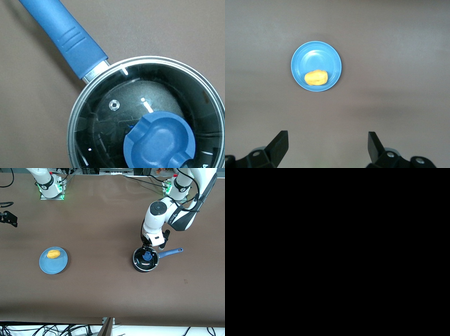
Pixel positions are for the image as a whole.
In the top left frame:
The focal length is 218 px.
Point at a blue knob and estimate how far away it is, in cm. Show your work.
Position in the image: (158, 147)
Endpoints: (134, 126), (181, 165)
Span in the image = √((181 - 134)² + (165 - 126)²) = 61 px
Actual span ≈ 5.2 cm
Depth = focal length × actual span / span in the image = 218 × 5.2 / 61 = 18.6 cm
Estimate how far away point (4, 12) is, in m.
0.284
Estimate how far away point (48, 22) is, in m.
0.202
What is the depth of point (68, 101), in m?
0.296
